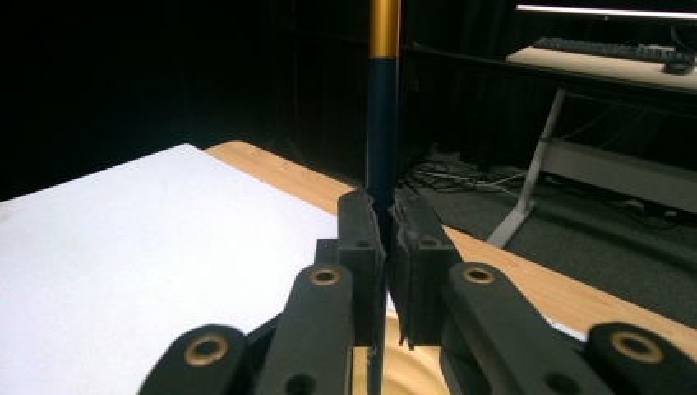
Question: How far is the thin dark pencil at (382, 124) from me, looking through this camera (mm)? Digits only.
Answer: 95

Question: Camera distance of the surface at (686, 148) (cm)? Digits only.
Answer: 137.7

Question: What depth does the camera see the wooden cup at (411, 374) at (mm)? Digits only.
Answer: 226

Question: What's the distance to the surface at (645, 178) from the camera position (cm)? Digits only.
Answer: 139.1

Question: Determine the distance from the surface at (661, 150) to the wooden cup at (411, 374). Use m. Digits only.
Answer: 1.742

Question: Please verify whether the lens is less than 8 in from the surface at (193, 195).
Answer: No.

